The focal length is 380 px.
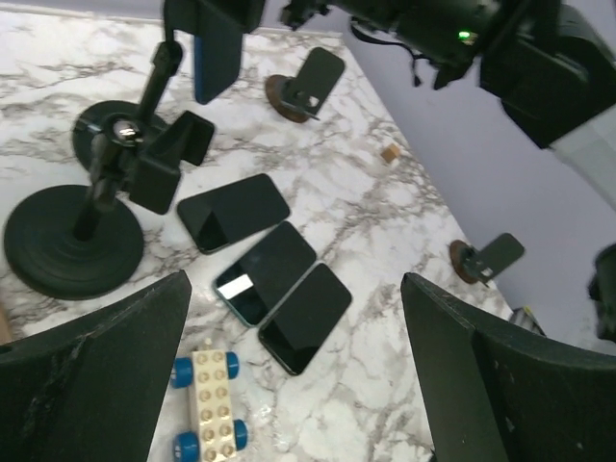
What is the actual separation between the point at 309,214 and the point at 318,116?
0.696 ft

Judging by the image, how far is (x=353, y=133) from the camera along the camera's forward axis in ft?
2.338

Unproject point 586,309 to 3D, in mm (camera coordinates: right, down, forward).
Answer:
(557, 149, 752)

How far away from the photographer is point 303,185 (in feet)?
1.869

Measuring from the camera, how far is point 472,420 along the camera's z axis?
0.087 metres

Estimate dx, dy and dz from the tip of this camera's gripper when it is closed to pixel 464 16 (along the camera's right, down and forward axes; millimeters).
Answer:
(98, -149, 73)

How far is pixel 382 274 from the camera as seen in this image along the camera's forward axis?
59.5 cm

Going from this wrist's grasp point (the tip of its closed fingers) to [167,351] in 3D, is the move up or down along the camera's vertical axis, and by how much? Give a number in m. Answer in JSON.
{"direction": "down", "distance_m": 0.021}

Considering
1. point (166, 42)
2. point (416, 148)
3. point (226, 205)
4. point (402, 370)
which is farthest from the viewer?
point (416, 148)

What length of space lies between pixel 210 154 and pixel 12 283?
10.18 inches

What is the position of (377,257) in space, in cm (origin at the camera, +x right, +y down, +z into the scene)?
(10.7, 3.5, 60.4)

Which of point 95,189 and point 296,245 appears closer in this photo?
point 95,189

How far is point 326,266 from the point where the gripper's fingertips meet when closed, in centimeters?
36.9

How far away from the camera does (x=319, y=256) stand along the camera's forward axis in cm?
52.9

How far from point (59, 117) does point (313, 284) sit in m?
0.341

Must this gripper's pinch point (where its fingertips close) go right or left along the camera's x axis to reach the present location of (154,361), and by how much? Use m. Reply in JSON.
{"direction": "left", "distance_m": 0.042}

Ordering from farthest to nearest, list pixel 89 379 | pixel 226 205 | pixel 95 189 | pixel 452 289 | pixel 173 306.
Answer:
1. pixel 452 289
2. pixel 226 205
3. pixel 95 189
4. pixel 173 306
5. pixel 89 379

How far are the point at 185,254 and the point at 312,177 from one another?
0.252 metres

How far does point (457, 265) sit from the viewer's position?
72.4 centimetres

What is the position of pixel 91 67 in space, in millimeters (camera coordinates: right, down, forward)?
(-256, -197, 437)

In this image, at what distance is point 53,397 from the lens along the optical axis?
0.233 ft

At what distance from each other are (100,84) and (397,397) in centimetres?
54.3

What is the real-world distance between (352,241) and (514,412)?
0.517 m

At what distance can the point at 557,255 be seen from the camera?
29.49 inches

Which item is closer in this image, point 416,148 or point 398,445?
point 398,445

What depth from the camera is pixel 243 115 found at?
0.555 metres

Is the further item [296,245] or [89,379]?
[296,245]
